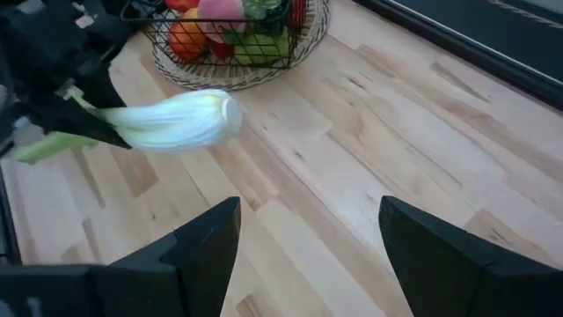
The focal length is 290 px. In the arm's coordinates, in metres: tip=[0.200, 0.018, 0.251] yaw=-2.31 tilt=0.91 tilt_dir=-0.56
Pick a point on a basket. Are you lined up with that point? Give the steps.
Basket: pixel (252, 40)
Going straight down, the gripper lands at: (344, 286)
Gap right in the picture ~ -0.106 m
Gap up in the picture ~ 0.350 m
Picture right, in the arm's axes = (cos(yaw), sin(yaw)) = (cos(-2.31), sin(-2.31)) = (-0.674, -0.739)
Picture up, in the arm's axes = (-sin(yaw), cos(yaw)) = (0.739, -0.674)
Move = gap right * picture right + gap up * picture up = -0.106 * (-0.674, -0.739) + 0.350 * (0.739, -0.674) = (0.330, -0.158) m
Goal = tip + move = (0.200, 0.018) + (0.330, -0.158) = (0.530, -0.140) m
Length of the move = sqrt(0.330**2 + (-0.158)**2) = 0.366 m
Lined up (within 0.02 m)? 0.366 >= 0.02, so no
